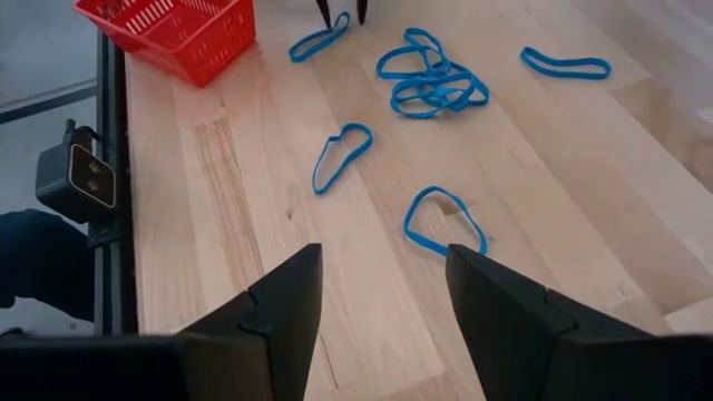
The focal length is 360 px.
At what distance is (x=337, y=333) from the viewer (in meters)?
0.237

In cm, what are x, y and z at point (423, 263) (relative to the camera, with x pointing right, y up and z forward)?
(4.9, -4.6, 25.5)

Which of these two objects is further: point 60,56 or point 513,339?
point 60,56

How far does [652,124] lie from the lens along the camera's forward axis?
295 mm

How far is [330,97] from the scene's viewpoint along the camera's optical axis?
340 millimetres

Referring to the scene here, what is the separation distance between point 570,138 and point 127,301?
0.367m

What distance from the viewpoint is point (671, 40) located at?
0.339 m

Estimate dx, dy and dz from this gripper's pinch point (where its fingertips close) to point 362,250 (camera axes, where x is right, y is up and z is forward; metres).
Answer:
(-0.005, -0.019, 0.155)

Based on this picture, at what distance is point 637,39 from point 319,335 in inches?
15.64

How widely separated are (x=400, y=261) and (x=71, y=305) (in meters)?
0.787

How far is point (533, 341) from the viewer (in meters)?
0.064

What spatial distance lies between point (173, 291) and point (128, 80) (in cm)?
25.0

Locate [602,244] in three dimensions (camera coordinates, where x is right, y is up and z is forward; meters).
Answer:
(0.173, -0.032, 0.251)

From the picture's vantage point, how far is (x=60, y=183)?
0.247 m

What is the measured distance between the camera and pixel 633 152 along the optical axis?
284mm

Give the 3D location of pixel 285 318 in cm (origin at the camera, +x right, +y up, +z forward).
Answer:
(-1.3, -2.3, 6.8)

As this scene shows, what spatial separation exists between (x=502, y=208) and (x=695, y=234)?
0.128 metres

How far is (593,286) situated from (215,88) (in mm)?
363

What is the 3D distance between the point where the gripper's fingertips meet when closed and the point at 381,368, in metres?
0.145

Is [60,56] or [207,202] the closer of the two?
[207,202]

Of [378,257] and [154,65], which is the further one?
[154,65]

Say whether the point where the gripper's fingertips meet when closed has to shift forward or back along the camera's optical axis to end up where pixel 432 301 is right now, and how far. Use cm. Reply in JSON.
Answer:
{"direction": "forward", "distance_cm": 13.3}

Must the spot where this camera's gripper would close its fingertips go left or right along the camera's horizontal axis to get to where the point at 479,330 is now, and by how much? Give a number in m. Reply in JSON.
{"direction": "right", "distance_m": 0.019}

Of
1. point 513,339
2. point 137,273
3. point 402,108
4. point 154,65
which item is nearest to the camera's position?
point 513,339

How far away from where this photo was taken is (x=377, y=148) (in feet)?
1.007

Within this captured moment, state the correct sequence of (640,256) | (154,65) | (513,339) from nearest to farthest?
(513,339) < (640,256) < (154,65)

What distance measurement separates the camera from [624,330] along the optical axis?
0.194ft
